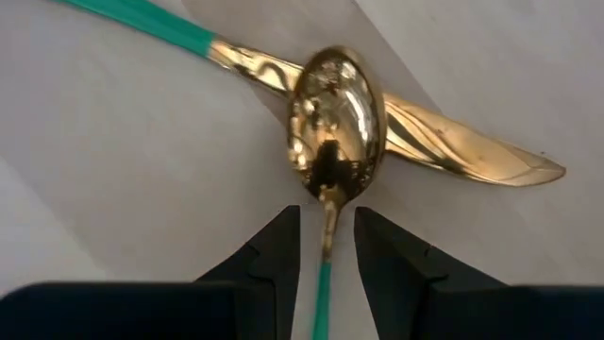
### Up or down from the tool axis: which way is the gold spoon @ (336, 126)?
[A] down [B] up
B

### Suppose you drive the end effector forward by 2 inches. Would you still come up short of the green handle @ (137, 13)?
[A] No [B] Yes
A

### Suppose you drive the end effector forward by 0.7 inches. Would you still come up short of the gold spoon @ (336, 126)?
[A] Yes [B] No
B

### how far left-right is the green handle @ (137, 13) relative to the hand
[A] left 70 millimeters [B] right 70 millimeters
A

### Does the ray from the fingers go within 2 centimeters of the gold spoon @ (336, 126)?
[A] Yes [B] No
B

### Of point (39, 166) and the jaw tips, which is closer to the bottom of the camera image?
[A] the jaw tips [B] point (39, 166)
A

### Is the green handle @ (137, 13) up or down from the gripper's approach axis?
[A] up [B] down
A

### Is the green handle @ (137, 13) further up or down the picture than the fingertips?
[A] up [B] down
A

